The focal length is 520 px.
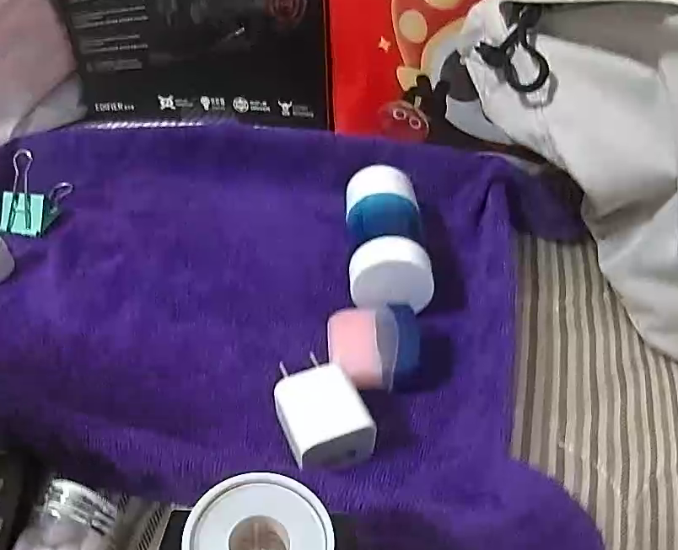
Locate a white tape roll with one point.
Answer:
(259,547)

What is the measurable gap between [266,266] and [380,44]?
160mm

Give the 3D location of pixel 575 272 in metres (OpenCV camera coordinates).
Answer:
(0.131, -0.007, 0.269)

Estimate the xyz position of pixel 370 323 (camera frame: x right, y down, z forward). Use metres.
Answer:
(0.012, 0.019, 0.202)

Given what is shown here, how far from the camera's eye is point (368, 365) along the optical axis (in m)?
0.191

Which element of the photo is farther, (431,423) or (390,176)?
(390,176)

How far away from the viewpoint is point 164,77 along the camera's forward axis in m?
0.367

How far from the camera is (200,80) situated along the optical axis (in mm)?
364

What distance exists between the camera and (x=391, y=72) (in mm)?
307

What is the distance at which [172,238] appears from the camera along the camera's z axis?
27.2cm

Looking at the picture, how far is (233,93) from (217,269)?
0.178 meters

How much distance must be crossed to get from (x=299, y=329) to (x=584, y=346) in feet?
0.449

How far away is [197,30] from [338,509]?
1.088 ft

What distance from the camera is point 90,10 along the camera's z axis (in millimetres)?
334

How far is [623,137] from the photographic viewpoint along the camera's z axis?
200 mm

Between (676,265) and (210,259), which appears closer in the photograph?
(676,265)

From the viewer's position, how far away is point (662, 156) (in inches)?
7.62

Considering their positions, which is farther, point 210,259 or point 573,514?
point 210,259
